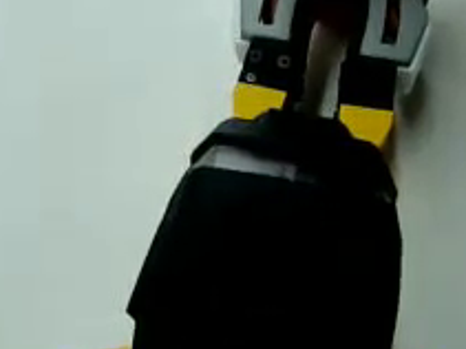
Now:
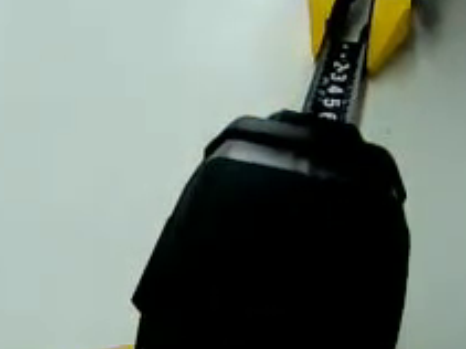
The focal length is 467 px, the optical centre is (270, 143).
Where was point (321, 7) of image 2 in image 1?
hidden
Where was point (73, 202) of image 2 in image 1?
[67, 211]
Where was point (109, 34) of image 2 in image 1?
[98, 39]
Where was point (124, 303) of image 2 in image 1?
[119, 313]
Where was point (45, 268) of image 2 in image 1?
[40, 278]
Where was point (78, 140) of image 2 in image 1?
[69, 148]
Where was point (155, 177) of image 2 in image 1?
[147, 184]
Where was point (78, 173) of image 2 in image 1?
[70, 181]
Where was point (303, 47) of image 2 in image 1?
hidden
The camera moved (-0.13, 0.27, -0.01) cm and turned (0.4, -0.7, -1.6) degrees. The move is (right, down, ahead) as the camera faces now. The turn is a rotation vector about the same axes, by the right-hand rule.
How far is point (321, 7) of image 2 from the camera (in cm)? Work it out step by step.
Same point in image 1: hidden, so can't triangulate
Estimated depth ≈ 25.1 cm
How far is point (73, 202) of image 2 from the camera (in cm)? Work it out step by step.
Same point in image 1: (67, 211)
Lens distortion: too large to triangulate
Estimated depth ≈ 17.1 cm
